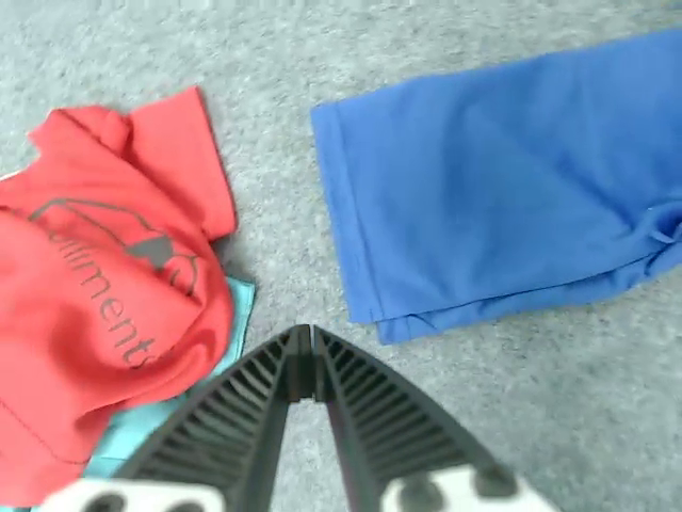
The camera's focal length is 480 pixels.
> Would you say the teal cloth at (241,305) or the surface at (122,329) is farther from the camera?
teal cloth at (241,305)
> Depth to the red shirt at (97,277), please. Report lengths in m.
0.231
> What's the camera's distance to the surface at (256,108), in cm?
29.4
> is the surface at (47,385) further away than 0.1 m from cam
yep
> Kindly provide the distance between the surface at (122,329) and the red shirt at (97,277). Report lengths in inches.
1.1
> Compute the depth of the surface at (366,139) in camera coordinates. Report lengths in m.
0.269
